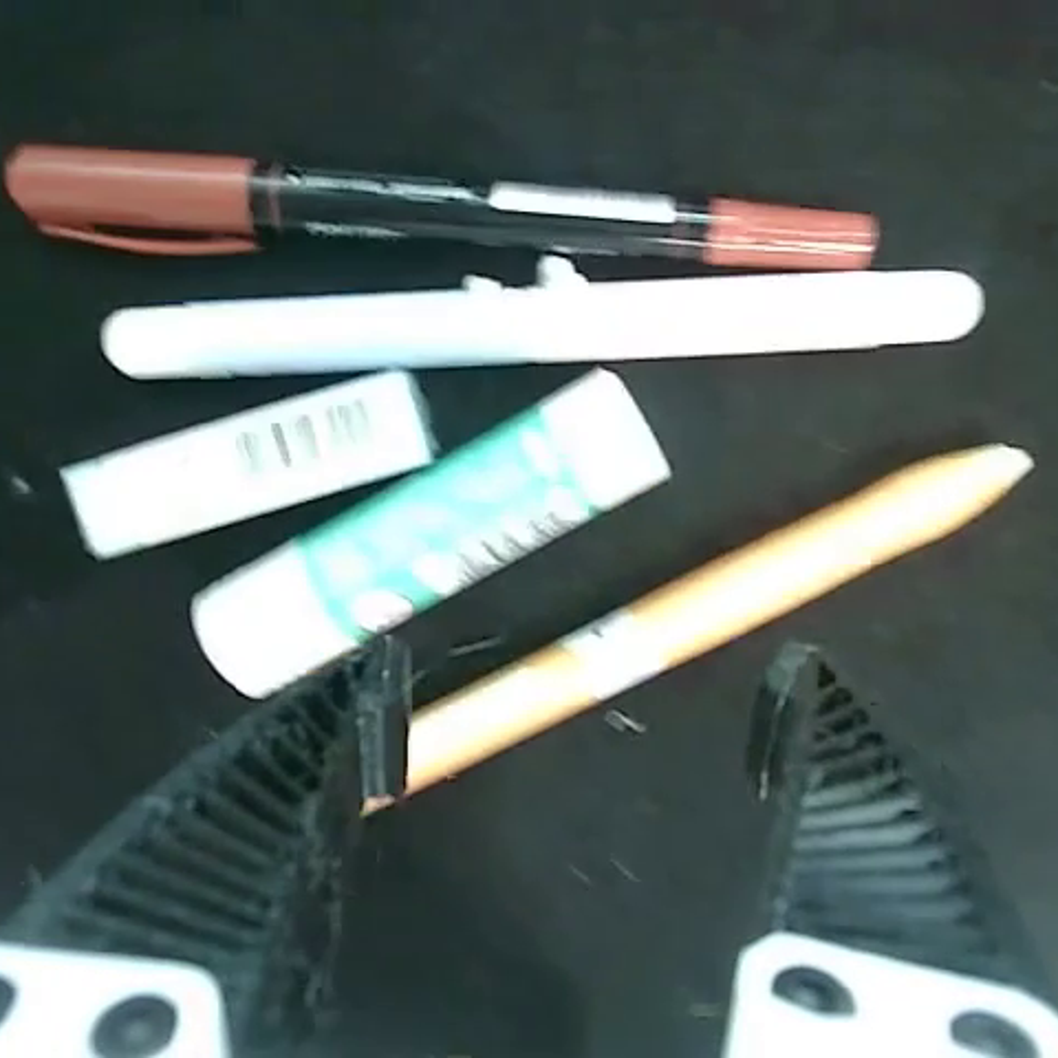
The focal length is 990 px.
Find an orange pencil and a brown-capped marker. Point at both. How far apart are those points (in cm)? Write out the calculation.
Orange pencil: at (735, 583), depth ≈ 17.6 cm
Brown-capped marker: at (406, 203), depth ≈ 16.8 cm
Gap across the image ≈ 8.7 cm
Depth gap = 17.6 − 16.8 = 0.8 cm
Straight-line distance = √(gap across the image² + depth gap²) = √(8.7² + 0.8²) = 8.7 cm
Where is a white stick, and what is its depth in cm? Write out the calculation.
Location: (541, 325)
Opposite edges: (104, 339), (981, 304)
Apparent size = √((981 − 104)² + (339 − 304)²) = 878 px
Actual size ≈ 14.9 cm
Distance from the camera = focal length × actual size / apparent size = 990 × 14.9 / 878 = 16.8 cm
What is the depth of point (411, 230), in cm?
17.1
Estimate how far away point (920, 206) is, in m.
0.172
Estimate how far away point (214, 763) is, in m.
0.107
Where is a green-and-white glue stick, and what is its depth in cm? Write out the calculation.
Location: (437, 532)
Opposite edges: (395, 482), (455, 593)
Apparent size = √((455 − 395)² + (593 − 482)²) = 126 px
Actual size ≈ 2.2 cm
Distance from the camera = focal length × actual size / apparent size = 990 × 2.2 / 126 = 17.3 cm
